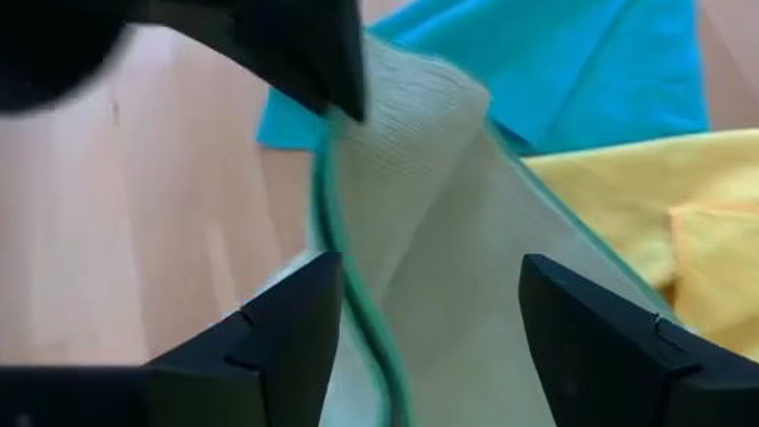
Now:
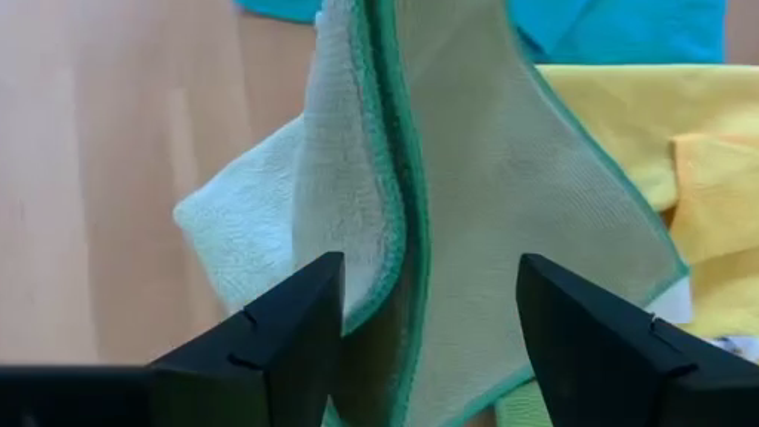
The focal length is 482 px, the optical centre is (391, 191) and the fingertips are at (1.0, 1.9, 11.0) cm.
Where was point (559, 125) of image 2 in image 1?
[551, 213]
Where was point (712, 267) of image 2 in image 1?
[730, 336]
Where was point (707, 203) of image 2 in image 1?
[709, 273]
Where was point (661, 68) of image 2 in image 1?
[644, 145]
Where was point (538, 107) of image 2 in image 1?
[529, 197]
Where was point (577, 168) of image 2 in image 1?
[571, 253]
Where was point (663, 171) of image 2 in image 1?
[660, 245]
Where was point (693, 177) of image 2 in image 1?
[688, 248]
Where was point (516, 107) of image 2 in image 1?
[508, 200]
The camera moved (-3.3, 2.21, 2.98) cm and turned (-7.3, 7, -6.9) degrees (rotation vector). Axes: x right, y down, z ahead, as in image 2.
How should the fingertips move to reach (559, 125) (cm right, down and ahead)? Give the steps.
In image 1: (551, 213)
Lens distortion: small
Corrected for the turn = (551, 213) rotated by (7.3, -7, 6.9) degrees = (488, 167)
Shift in x = 488 - 559 = -71 px
Pixels from centre = 488 - 391 = 97 px
Depth = (focal length × move right - pixels from centre × move ahead) / shift = (482 × (-3.3) - 97 × 2.98) / (-71) = (-1590.6 - 289.06) / (-71) = -1879.66 / (-71) = 26.5 cm
Right of the camera = (x - centre x) × depth / focal length = (559 - 391) × 26.5 / 482 = 9.2 cm
Down from the camera = (y - centre y) × depth / focal length = (125 - 191) × 26.5 / 482 = -3.6 cm
Offset = (right, down, depth) - fingertips = (9.2, -3.6, 26.5) - (1.0, 1.9, 11.0) = (8.2, -5.5, 15.5) cm
Between the fingers? no
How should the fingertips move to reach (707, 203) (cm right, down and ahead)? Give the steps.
In image 1: (709, 273)
Lens distortion: small
Corrected for the turn = (709, 273) rotated by (7.3, -7, 6.9) degrees = (619, 239)
Shift in x = 619 - 707 = -88 px
Pixels from centre = 619 - 391 = 228 px
Depth = (focal length × move right - pixels from centre × move ahead) / shift = (482 × (-3.3) - 228 × 2.98) / (-88) = (-1590.6 - 679.44) / (-88) = -2270.04 / (-88) = 25.8 cm
Right of the camera ≈ 17.2 cm
Down from the camera ≈ 0.7 cm
Offset = (right, down, depth) - fingertips = (17.2, 0.7, 25.8) - (1.0, 1.9, 11.0) = (16.2, -1.2, 14.8) cm
Between the fingers? no
